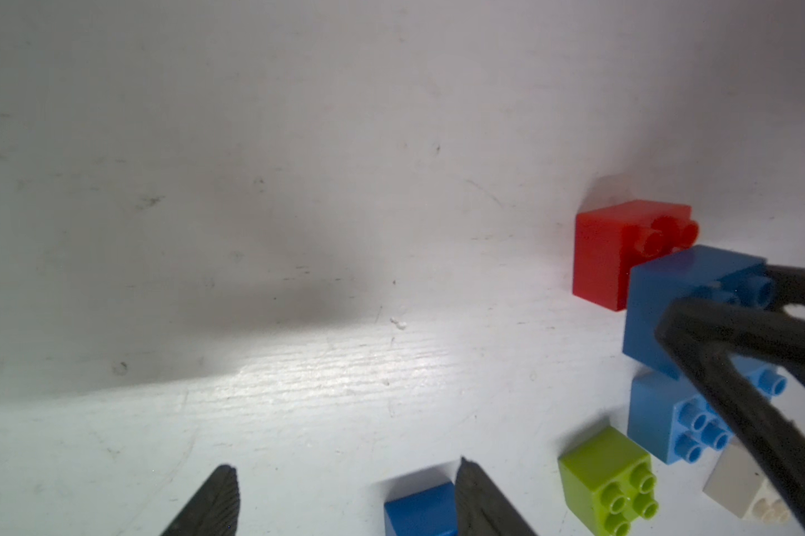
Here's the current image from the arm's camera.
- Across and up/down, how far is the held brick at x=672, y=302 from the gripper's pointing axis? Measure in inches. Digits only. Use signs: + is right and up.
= [3.8, 1.2]
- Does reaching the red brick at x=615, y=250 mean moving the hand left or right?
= right
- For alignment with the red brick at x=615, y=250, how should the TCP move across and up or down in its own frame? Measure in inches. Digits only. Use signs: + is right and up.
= [3.5, 1.4]
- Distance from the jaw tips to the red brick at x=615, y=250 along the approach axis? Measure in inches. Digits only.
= 2.2
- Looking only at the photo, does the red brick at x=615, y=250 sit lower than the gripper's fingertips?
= no
